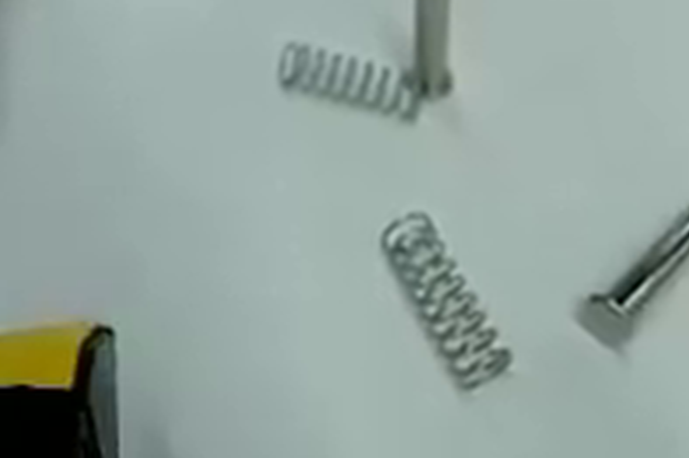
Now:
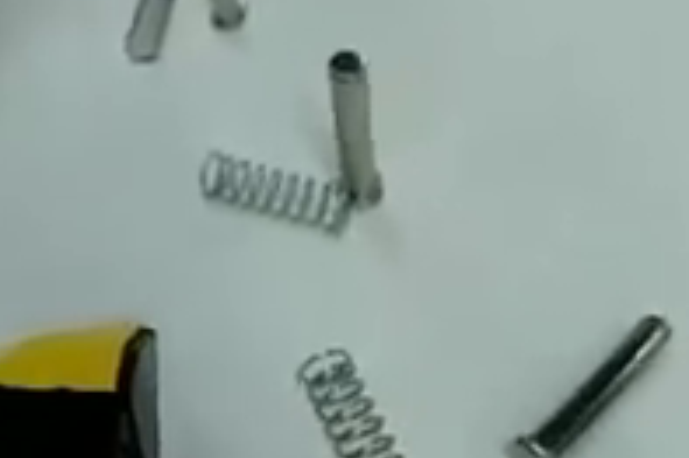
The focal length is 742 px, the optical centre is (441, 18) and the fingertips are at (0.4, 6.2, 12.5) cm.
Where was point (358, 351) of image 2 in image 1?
[438, 217]
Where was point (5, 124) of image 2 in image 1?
[71, 25]
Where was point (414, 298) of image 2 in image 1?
[486, 177]
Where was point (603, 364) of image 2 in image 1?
[665, 234]
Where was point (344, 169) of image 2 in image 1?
[418, 61]
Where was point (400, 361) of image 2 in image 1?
[475, 231]
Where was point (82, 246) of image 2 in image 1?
[156, 133]
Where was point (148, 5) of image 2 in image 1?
out of view
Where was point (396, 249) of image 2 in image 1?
[467, 135]
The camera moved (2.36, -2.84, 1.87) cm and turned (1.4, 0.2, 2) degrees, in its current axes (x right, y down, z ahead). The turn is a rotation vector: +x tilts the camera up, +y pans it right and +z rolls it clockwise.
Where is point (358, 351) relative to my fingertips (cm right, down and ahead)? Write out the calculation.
Same point in image 1: (438, 217)
Lens distortion: too large to triangulate
Depth ≈ 19.7 cm
Right of the camera ≈ -2.4 cm
Down from the camera ≈ 9.6 cm
From the fingertips = (right, down, depth) - fingertips = (-2.4, 9.6, 19.7) - (0.4, 6.2, 12.5) = (-2.8, 3.4, 7.2) cm
Between the fingers? no
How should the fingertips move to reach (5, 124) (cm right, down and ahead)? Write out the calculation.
Same point in image 1: (71, 25)
Lens distortion: too large to triangulate
Depth ≈ 26.5 cm
Right of the camera ≈ -17.9 cm
Down from the camera ≈ 4.4 cm
From the fingertips = (right, down, depth) - fingertips = (-17.9, 4.4, 26.5) - (0.4, 6.2, 12.5) = (-18.3, -1.8, 14.0) cm
Between the fingers? no
